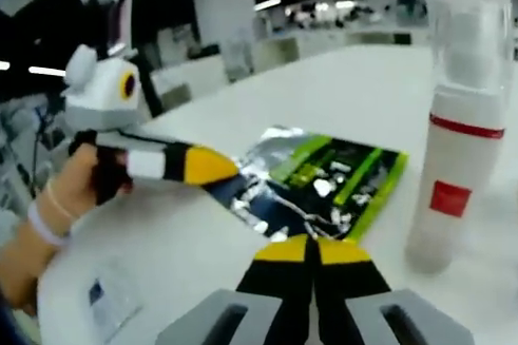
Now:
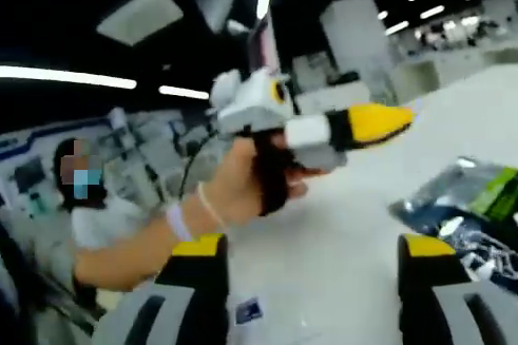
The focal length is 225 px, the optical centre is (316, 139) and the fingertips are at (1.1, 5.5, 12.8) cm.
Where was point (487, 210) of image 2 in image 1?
[288, 178]
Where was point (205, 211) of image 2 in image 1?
[56, 208]
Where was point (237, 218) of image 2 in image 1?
[82, 212]
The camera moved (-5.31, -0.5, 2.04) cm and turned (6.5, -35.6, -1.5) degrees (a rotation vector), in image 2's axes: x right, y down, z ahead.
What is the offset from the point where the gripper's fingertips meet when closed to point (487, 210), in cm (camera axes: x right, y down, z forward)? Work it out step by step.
In image 1: (288, 178)
Lens distortion: too large to triangulate
Depth by eye ~ 13.4 cm
Right of the camera ~ 13.8 cm
Down from the camera ~ 5.7 cm
From the fingertips = (right, down, depth) - fingertips = (13.8, 5.7, 13.4) - (1.1, 5.5, 12.8) = (12.7, 0.2, 0.6) cm
Would closing now pinch that exact spot? no
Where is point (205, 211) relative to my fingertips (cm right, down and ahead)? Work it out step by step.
In image 1: (56, 208)
Lens distortion: too large to triangulate
Depth by eye ~ 19.5 cm
Right of the camera ~ -11.0 cm
Down from the camera ~ 7.1 cm
From the fingertips = (right, down, depth) - fingertips = (-11.0, 7.1, 19.5) - (1.1, 5.5, 12.8) = (-12.1, 1.6, 6.7) cm
Would closing now pinch that exact spot? no
